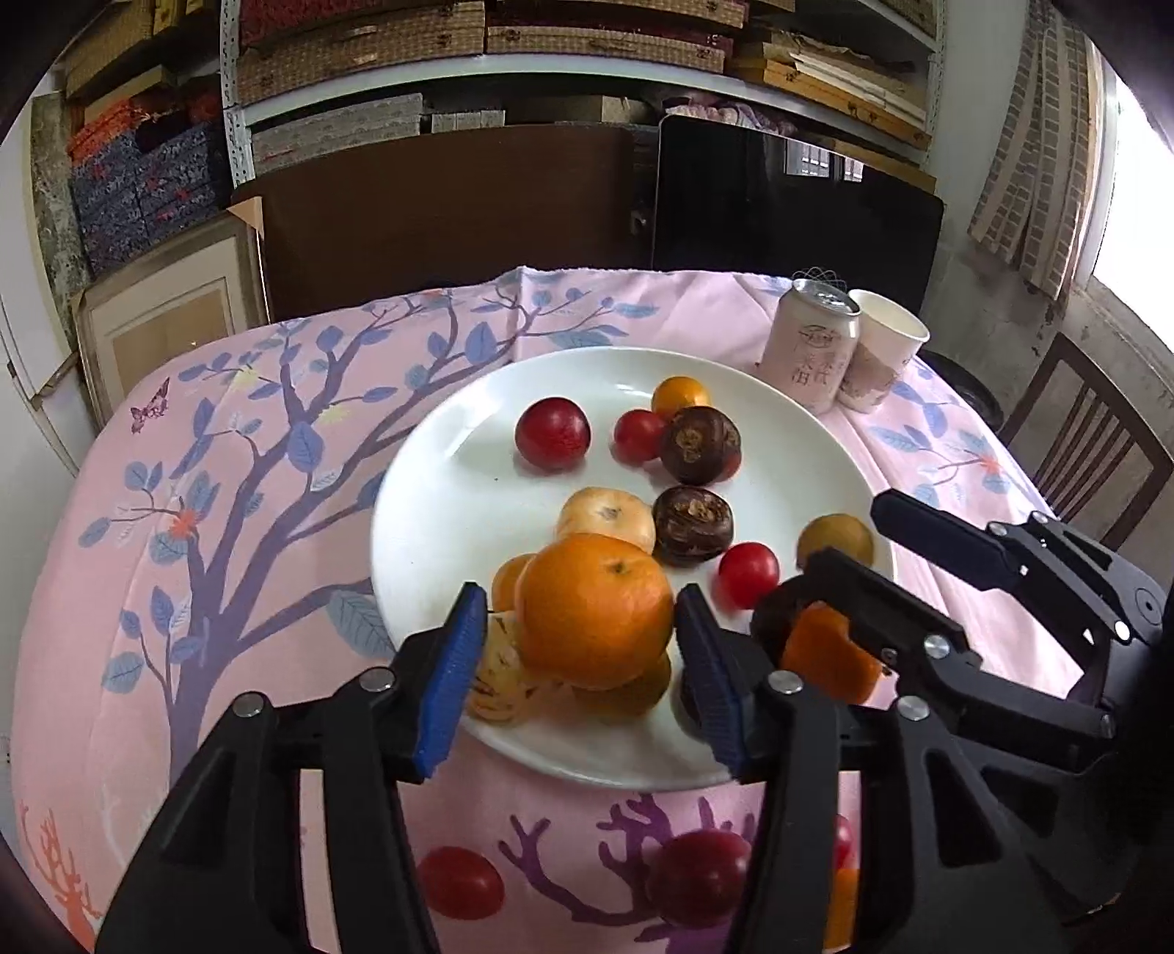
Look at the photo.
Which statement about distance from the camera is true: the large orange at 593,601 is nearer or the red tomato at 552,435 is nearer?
The large orange is nearer.
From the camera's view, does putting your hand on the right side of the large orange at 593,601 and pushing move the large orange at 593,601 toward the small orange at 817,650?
No.
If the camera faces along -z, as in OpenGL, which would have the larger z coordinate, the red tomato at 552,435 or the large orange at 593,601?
The large orange.
